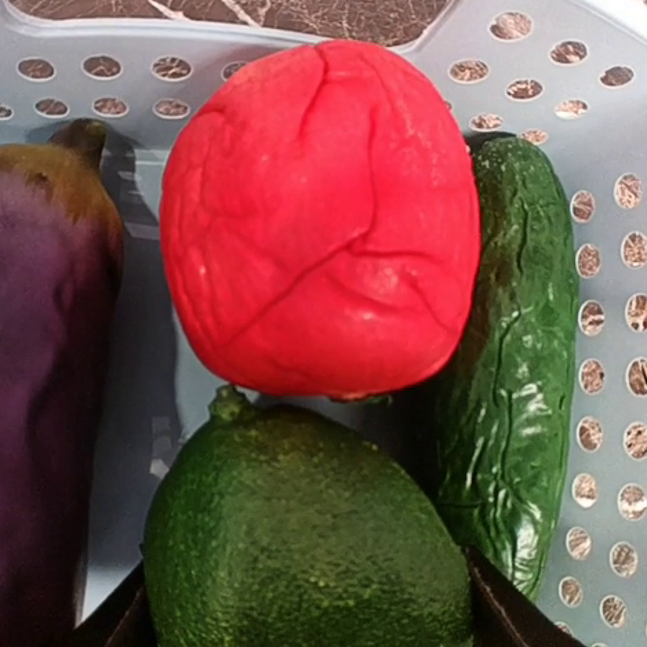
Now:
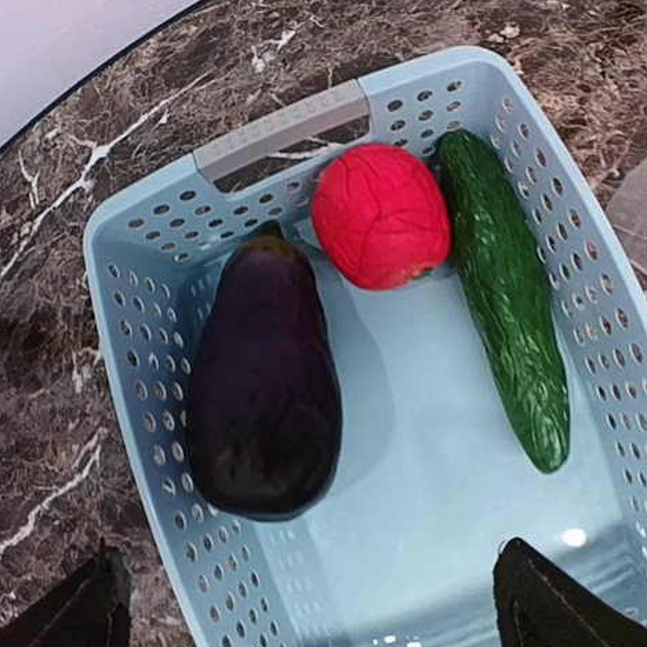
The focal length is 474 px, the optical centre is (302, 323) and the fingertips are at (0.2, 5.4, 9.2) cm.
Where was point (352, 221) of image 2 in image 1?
[273, 219]
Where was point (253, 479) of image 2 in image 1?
out of view
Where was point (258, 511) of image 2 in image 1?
out of view
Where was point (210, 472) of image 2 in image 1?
out of view
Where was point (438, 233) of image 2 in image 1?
[453, 341]
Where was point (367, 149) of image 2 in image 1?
[395, 63]
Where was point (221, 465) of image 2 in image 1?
out of view
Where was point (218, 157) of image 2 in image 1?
out of view
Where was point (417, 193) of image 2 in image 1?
[462, 226]
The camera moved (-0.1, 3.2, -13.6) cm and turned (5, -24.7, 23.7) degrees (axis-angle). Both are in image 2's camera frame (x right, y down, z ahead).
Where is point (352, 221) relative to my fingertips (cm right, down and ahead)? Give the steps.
In image 1: (273, 219)
Lens distortion: small
With the camera's turn undone = (273, 219) rotated by (-5, 24.7, -23.7) degrees = (445, 235)
Parallax in x = 445 - 352 = 93 px
Pixels from centre = 445 - 302 = 143 px
Depth = (focal length * move right - pixels from centre * move ahead) / parallax = (474 * (-0.1) - 143 * (-13.6)) / 93 = (-47.4 - (-1944.8)) / 93 = 1897.4 / 93 = 20.4 cm
Right of the camera = (x - centre x) * depth / focal length = (352 - 302) * 20.4 / 474 = 2.2 cm
Down from the camera = (y - centre y) * depth / focal length = (221 - 323) * 20.4 / 474 = -4.4 cm
From the fingertips = (right, down, depth) - fingertips = (2.2, -4.4, 20.4) - (0.2, 5.4, 9.2) = (2.0, -9.8, 11.2) cm
Between the fingers? no
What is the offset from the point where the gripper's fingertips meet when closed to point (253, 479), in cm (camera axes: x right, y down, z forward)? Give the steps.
In image 1: out of view, so can't triangulate
Depth ~ 17.9 cm
Right of the camera ~ -1.9 cm
Down from the camera ~ 6.1 cm
From the fingertips = (right, down, depth) - fingertips = (-1.9, 6.1, 17.9) - (0.2, 5.4, 9.2) = (-2.1, 0.7, 8.7) cm
Between the fingers? no
